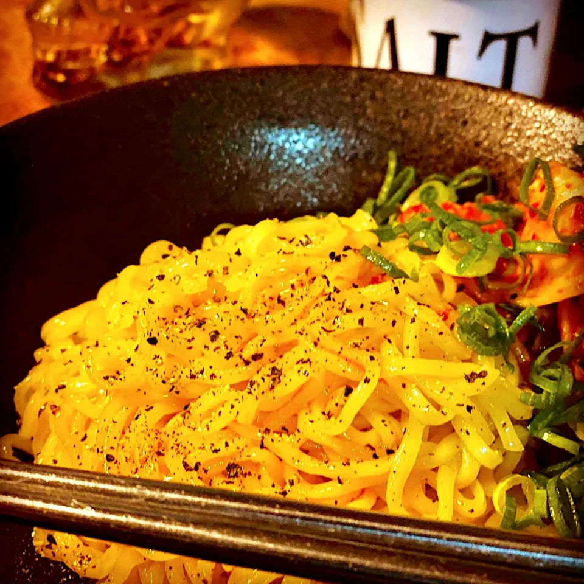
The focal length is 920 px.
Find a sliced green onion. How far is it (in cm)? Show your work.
Position in the image: (528, 184)
Endpoints: (534, 158), (541, 218)
Apparent size = sqrt((541 - 534)**2 + (218 - 158)**2) = 60 px
True size ~ 1.5 cm
Depth = focal length * true size / apparent size = 920 * 1.5 / 60 = 23.0 cm
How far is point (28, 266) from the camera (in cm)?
22.6
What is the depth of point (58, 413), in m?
0.21
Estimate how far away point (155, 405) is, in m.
0.20
